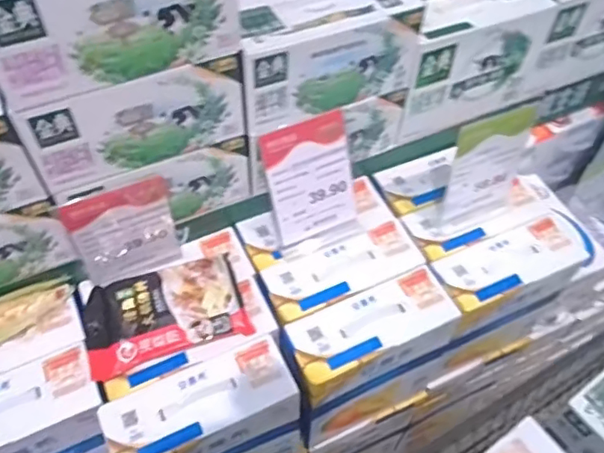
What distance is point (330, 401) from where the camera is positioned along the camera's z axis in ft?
3.181

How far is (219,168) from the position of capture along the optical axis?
36.80 inches

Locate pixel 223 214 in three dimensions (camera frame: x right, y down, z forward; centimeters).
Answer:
(-14.9, -2.3, 109.2)

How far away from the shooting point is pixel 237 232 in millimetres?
1050

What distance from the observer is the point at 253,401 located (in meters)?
0.858

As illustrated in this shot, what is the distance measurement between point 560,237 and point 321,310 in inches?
18.59

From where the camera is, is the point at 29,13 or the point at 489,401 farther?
the point at 489,401

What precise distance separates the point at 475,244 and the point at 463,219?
0.171 ft

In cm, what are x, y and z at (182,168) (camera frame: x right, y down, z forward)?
(-18.5, -8.9, 89.1)

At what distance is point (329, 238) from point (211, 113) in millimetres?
328

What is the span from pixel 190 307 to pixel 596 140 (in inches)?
45.48

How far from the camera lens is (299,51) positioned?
2.660ft

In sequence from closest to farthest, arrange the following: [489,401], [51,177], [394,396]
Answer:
[51,177]
[394,396]
[489,401]

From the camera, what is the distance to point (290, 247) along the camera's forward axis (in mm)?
1015

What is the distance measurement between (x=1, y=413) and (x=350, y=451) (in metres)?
0.734

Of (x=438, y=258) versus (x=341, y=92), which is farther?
(x=438, y=258)

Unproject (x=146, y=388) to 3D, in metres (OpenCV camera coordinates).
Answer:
(-0.231, 0.241, 0.860)

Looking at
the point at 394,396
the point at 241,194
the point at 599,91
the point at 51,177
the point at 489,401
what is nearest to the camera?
the point at 51,177

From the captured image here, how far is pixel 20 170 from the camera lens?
29.77 inches

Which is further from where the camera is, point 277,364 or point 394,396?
point 394,396

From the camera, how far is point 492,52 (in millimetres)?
1044

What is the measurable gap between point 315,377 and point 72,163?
47.0 cm

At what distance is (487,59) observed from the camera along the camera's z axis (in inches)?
41.37
